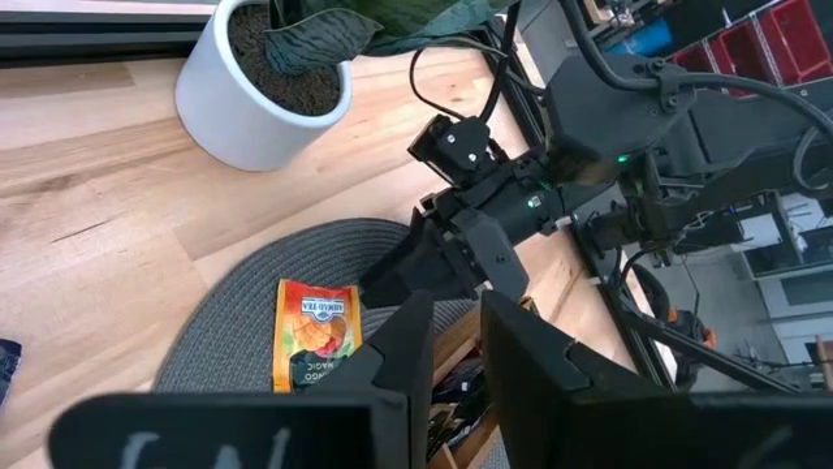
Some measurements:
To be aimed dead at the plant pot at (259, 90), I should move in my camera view up.
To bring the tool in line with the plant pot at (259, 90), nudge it left.
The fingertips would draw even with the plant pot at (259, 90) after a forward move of 16.2 cm.
